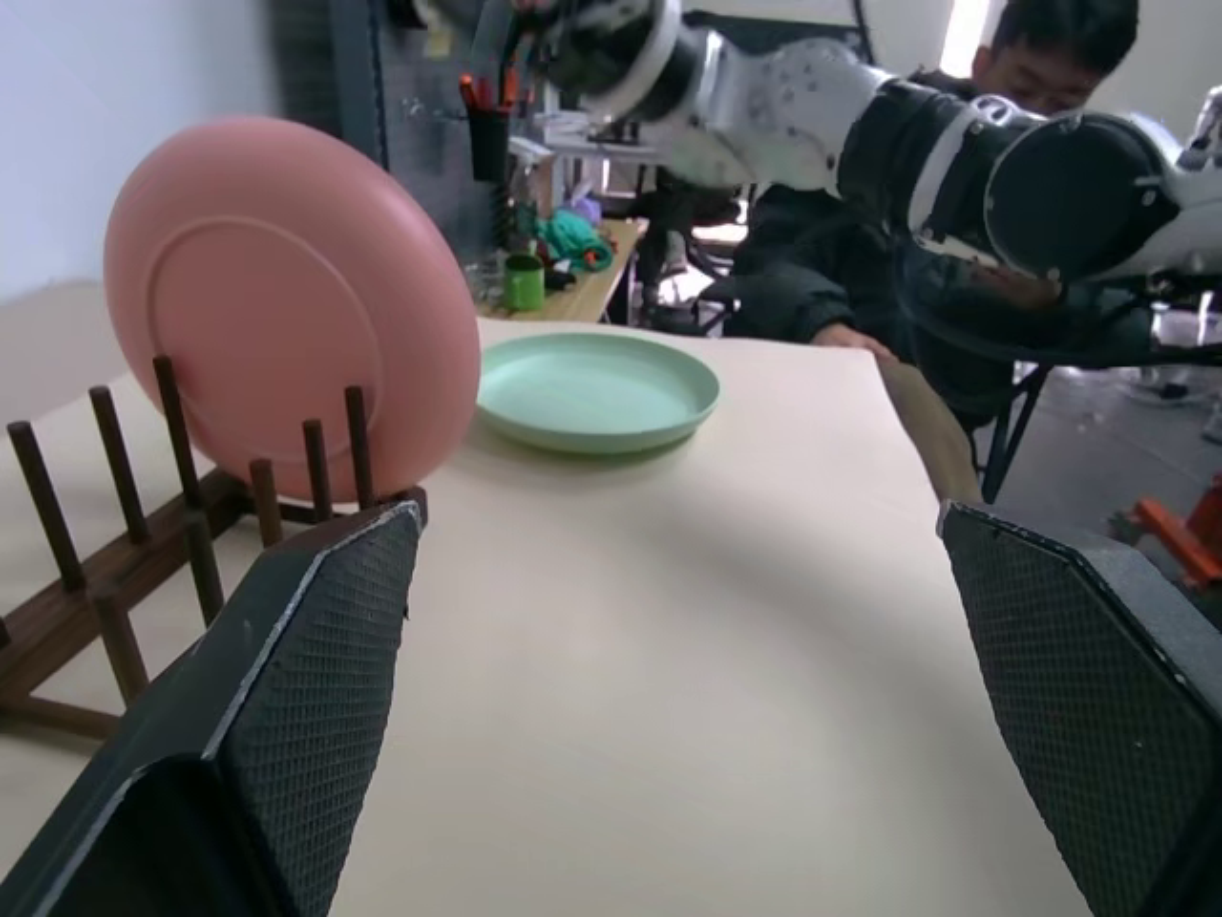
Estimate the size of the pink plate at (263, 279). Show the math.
True size ~ 18.0 cm
Endpoints: (147, 158), (439, 462)
Size in pixels = sqrt((439 - 147)**2 + (462 - 158)**2) = 422 px
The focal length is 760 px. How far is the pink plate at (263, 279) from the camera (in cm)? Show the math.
Distance = focal length * true size / size in pixels = 760 * 18.0 / 422 = 32.4 cm
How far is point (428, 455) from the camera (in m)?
0.369
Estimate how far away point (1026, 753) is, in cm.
8.2
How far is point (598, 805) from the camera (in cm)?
26.3
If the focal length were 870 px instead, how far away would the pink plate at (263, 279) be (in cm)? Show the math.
Distance = focal length * true size / size in pixels = 870 * 18.0 / 422 = 37.1 cm
